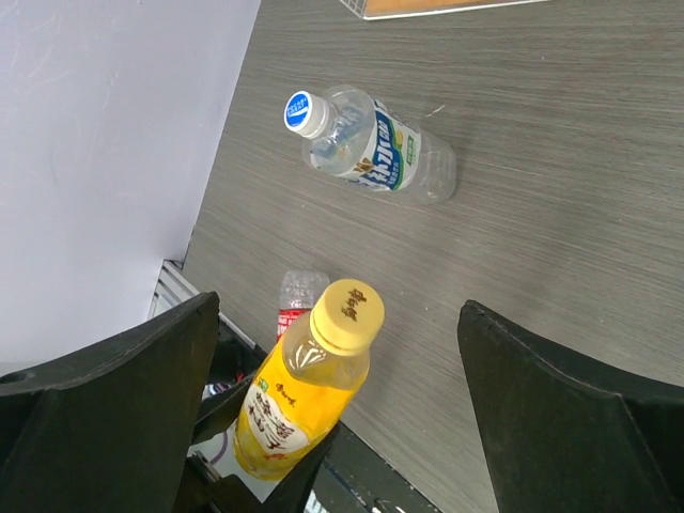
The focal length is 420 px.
Q1. If you swept your eyes up from the bottom edge of the picture, which of the blue-labelled bottle seen at 357,141 or the yellow bottle seen at 300,392 would you come to first?
A1. the yellow bottle

Q2. Scanning this photo from bottom to top, which do you reach first, the blue-labelled bottle seen at 357,141 or the yellow bottle seen at 300,392?
A2. the yellow bottle

